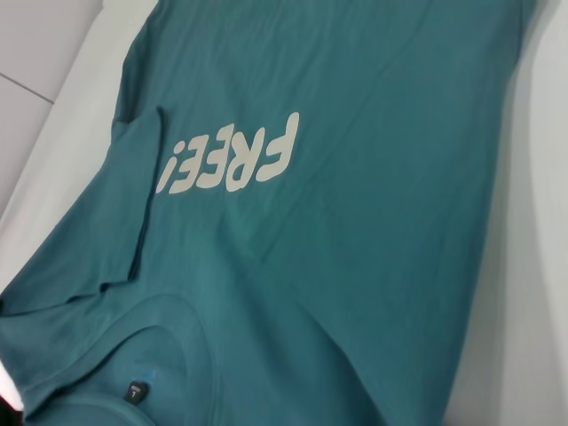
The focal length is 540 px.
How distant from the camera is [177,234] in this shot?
415mm

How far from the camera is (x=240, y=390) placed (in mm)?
287

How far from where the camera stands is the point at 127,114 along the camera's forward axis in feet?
1.88

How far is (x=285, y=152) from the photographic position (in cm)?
35.5

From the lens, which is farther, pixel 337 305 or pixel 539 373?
pixel 337 305

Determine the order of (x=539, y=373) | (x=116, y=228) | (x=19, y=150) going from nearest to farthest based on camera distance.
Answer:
(x=539, y=373), (x=116, y=228), (x=19, y=150)

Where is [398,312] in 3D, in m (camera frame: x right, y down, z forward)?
(0.049, 0.044, 0.242)

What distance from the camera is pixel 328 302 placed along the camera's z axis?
0.27 m

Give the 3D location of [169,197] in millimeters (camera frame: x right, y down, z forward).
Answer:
(-100, -15, 450)

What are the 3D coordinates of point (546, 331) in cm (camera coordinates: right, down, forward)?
(9.5, 4.3, 20.1)

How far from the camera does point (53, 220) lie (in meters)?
0.67

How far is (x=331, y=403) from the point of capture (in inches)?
9.56

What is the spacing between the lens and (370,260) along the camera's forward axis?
10.46 inches

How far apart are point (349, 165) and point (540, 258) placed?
12.0 centimetres

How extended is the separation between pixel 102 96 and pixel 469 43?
576 millimetres

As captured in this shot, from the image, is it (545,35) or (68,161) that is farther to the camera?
(68,161)

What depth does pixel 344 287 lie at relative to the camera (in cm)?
26.9

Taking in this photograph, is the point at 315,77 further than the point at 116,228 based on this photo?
No

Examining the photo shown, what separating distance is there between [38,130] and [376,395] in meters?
0.86

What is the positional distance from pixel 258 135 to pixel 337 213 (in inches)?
4.71

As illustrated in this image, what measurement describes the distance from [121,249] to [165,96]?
16.9 cm

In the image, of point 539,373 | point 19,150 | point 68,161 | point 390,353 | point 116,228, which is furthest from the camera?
point 19,150

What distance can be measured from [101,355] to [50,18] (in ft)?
2.39
